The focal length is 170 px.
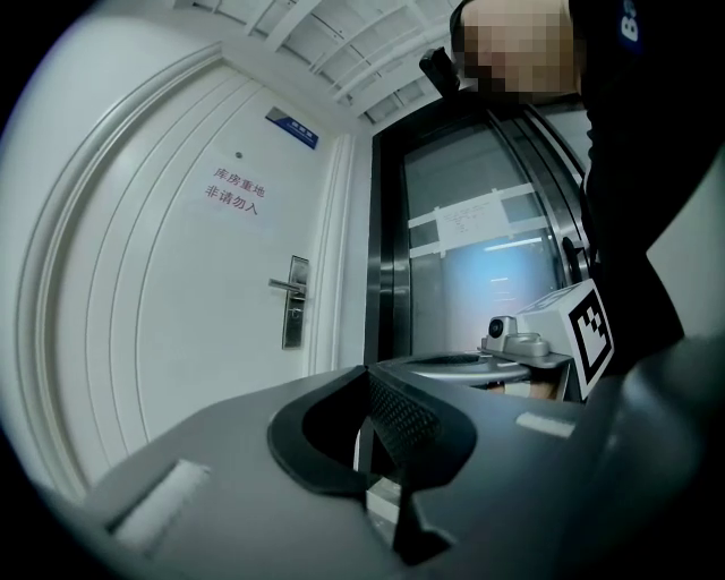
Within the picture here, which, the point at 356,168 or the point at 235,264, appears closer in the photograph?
the point at 235,264

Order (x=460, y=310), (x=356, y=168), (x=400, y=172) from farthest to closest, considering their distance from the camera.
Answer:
(x=400, y=172) > (x=356, y=168) > (x=460, y=310)

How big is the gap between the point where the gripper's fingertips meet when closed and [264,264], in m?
0.546

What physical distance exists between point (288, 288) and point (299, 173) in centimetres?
52.2

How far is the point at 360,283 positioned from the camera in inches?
32.41

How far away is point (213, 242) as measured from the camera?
0.397 metres

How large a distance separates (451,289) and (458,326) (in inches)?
6.63

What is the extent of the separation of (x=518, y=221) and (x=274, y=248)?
0.999m

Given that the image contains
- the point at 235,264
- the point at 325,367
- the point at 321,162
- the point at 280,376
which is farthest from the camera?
the point at 321,162

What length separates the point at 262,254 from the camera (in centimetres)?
51.3

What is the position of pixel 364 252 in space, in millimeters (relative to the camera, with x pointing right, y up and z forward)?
(-3, 186, 877)

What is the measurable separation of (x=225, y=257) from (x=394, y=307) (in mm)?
744

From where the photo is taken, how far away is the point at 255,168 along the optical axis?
1.624 feet

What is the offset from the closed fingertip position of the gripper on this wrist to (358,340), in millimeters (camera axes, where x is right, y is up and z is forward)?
(-37, -190, 652)

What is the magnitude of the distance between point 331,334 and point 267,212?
0.509 meters

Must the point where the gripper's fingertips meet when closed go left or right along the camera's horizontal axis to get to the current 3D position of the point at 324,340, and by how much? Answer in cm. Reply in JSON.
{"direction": "left", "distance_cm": 15.7}

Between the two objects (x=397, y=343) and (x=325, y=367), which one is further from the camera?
(x=397, y=343)

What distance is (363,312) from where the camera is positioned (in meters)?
0.809

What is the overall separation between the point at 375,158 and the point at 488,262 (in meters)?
1.061

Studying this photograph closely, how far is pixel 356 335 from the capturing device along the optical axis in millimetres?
754

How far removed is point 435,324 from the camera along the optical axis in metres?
0.728

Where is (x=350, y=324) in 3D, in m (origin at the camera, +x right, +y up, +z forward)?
(-0.062, -0.163, 0.736)

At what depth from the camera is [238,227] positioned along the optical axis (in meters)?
0.455

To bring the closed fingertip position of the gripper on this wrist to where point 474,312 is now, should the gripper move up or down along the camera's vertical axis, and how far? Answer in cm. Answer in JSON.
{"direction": "down", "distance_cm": 4.9}

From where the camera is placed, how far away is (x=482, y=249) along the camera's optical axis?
66.1 centimetres

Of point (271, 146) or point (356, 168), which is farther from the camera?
point (356, 168)

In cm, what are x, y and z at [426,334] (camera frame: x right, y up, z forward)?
(28.4, -21.8, 74.3)
